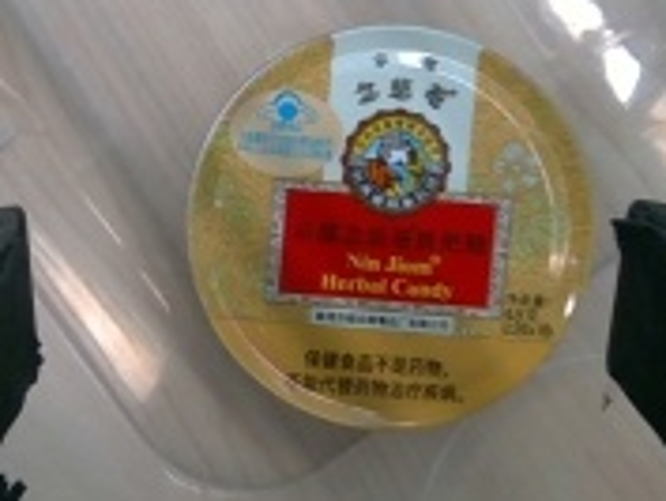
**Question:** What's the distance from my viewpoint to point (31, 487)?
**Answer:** about 167 mm

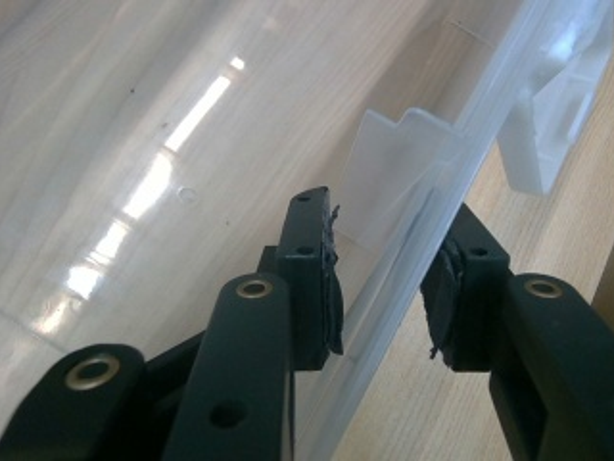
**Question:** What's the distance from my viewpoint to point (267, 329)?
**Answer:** about 67 mm

